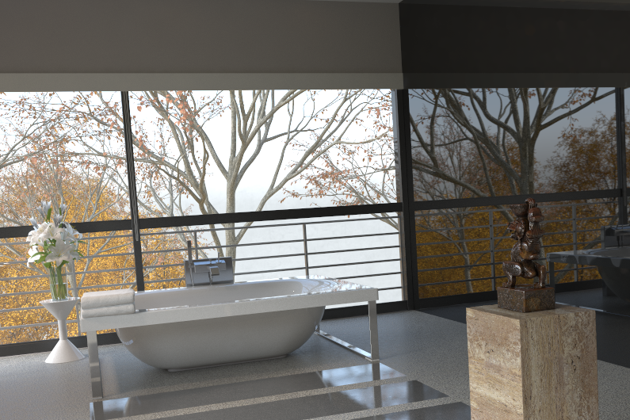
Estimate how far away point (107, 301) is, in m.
4.345
